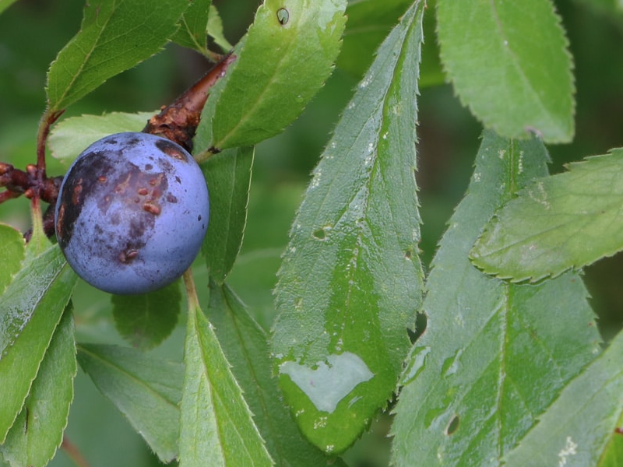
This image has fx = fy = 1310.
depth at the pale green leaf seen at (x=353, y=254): 4.2 inches
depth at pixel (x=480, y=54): 3.9 inches
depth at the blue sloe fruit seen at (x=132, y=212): 4.1 inches
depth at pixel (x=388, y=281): 4.2 inches
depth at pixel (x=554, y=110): 3.7 inches
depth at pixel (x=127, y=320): 4.8 inches
